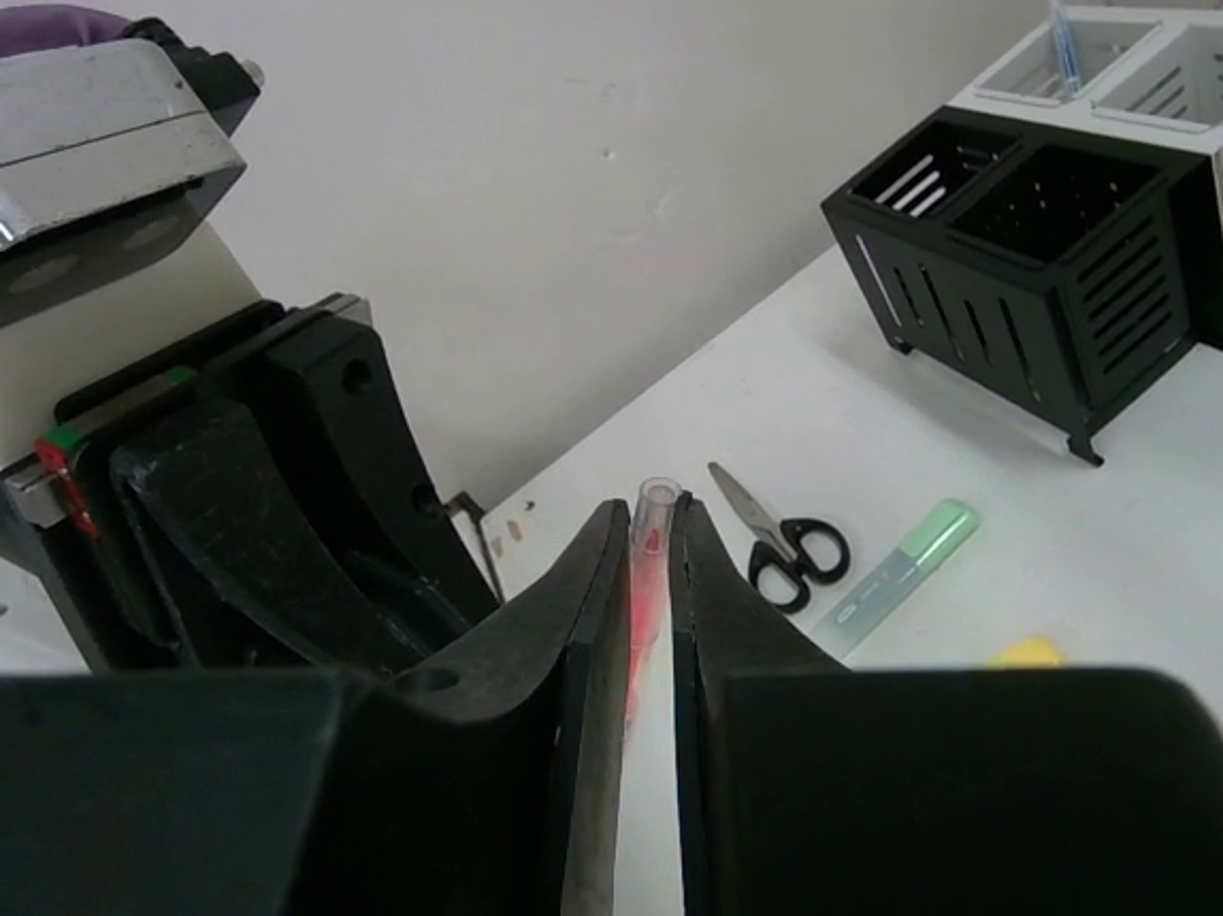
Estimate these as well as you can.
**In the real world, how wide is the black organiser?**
about 176 mm

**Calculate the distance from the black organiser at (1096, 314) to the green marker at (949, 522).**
about 133 mm

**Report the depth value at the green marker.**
about 461 mm

